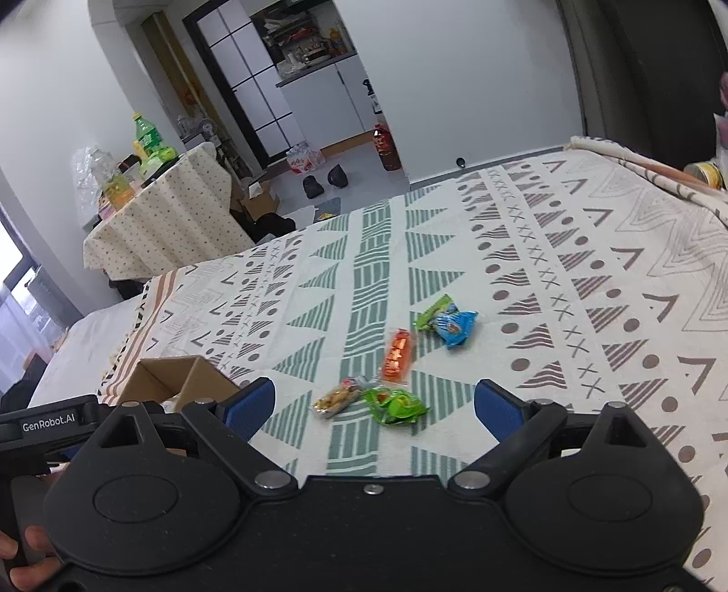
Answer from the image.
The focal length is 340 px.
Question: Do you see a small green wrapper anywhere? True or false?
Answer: True.

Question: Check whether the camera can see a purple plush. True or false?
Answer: False.

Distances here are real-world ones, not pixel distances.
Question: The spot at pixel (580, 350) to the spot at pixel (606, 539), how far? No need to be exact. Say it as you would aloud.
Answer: Twenty-eight centimetres.

